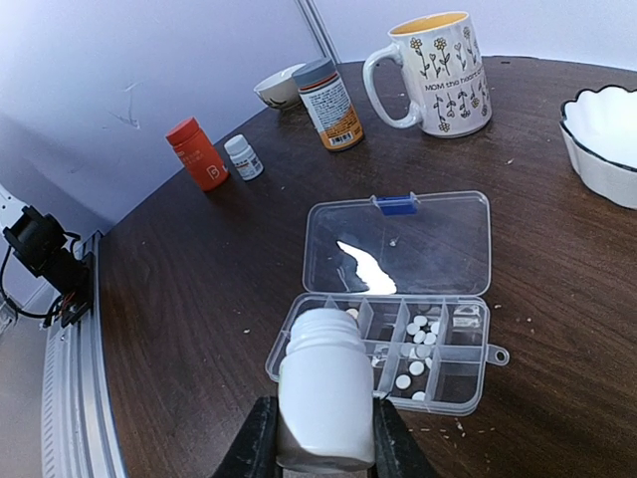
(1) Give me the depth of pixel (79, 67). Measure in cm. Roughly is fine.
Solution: 50 centimetres
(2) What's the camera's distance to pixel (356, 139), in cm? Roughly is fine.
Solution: 40 centimetres
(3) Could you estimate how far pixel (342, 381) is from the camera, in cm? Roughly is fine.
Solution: 8 centimetres
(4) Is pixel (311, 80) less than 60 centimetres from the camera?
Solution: yes
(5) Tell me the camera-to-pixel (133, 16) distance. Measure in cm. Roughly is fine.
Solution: 53 centimetres
